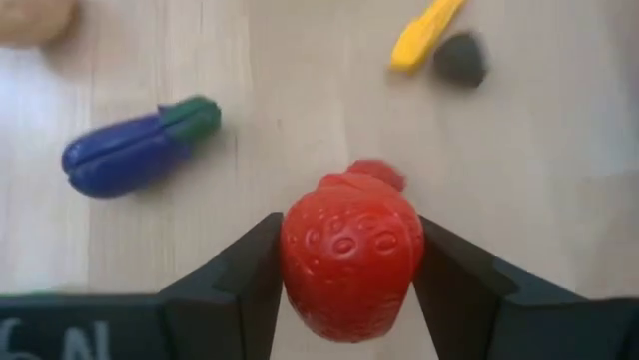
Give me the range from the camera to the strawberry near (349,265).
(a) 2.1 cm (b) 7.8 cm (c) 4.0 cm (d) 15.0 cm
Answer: (b) 7.8 cm
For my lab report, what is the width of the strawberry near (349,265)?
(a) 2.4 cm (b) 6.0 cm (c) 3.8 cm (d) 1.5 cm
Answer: (c) 3.8 cm
